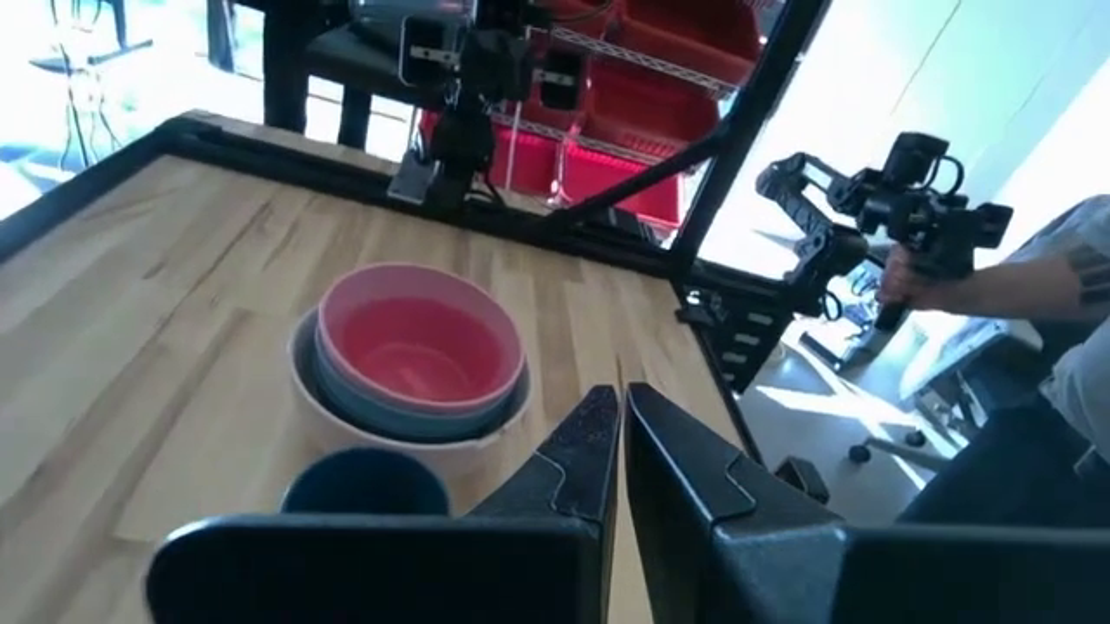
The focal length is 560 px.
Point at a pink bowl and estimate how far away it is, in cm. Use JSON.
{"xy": [418, 335], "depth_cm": 47.0}
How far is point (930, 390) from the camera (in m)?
2.13
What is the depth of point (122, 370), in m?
0.44
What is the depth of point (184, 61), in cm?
317.2
